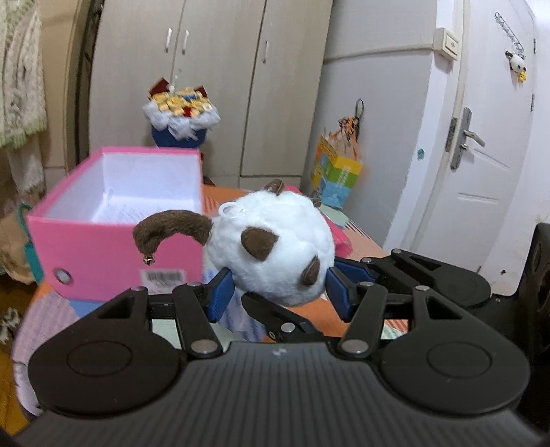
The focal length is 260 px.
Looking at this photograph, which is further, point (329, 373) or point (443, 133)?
point (443, 133)

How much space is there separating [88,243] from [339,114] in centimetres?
109.1

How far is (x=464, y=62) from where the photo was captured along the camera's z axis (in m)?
0.573

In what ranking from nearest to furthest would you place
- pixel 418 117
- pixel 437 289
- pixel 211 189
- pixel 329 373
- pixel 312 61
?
pixel 329 373
pixel 437 289
pixel 211 189
pixel 418 117
pixel 312 61

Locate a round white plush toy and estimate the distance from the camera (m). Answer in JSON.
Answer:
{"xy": [271, 248], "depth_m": 0.137}

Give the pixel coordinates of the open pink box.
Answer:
(113, 220)

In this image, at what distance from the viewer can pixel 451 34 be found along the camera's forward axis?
0.500m

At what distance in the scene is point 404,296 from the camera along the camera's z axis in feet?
0.303

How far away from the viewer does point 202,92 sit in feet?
2.794

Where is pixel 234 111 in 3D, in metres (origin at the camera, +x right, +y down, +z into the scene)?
(-0.185, -0.438, 1.052)

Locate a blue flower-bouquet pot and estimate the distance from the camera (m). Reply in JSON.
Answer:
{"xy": [180, 120], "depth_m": 0.722}

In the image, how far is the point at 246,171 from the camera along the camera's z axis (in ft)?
3.965

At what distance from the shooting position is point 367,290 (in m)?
0.096

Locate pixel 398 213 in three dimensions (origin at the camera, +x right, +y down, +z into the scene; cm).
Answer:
(39.7, 0.5, 78.1)

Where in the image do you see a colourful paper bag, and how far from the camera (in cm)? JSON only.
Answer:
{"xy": [335, 171], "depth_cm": 88.9}

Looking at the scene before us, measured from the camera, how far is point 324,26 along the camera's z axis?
1012 mm

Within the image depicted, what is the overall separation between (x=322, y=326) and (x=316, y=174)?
32.91 inches

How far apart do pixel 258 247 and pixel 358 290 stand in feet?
0.186

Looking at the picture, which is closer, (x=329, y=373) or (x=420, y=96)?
(x=329, y=373)

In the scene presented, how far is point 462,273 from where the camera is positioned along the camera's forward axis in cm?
14.2

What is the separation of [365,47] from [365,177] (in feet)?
1.816
